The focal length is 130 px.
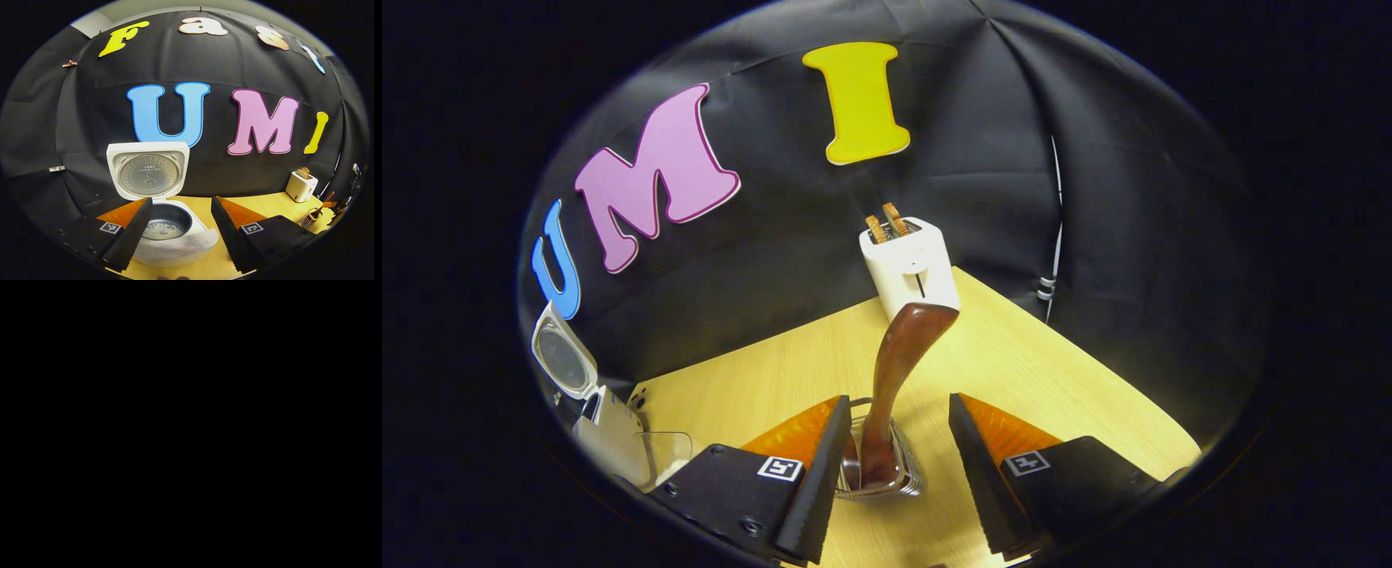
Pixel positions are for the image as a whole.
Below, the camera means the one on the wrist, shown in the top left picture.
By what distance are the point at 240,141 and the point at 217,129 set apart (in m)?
0.117

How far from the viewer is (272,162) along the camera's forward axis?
50.5 centimetres

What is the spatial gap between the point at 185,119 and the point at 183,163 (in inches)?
7.91

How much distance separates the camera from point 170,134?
0.502 meters

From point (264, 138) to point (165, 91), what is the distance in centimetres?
46.9

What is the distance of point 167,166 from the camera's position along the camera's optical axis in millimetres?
371

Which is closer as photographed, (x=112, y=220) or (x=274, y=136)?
(x=112, y=220)

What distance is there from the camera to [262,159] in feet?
1.661

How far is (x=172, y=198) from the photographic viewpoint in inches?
25.82

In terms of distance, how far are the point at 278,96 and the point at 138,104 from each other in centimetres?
59.6

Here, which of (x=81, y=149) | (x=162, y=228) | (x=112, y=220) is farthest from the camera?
(x=81, y=149)

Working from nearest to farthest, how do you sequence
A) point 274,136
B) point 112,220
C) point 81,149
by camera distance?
1. point 112,220
2. point 274,136
3. point 81,149

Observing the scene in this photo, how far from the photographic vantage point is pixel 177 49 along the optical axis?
0.400 metres

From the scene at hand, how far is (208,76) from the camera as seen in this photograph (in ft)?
1.384

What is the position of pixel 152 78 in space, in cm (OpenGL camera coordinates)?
(-13.8, 29.0, -44.0)

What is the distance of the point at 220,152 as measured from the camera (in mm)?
511

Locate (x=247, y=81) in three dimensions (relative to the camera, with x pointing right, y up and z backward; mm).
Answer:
(242, 266, -406)

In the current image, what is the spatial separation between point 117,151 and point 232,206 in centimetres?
28.6

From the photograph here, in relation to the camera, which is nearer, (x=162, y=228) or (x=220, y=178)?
(x=162, y=228)

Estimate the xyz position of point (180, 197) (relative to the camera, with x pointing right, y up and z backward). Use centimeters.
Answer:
(-3.7, -38.4, -66.3)

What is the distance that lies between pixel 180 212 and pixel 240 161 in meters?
0.351

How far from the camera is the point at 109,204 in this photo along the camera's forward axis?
23.11 inches

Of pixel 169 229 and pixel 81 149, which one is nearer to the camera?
pixel 169 229
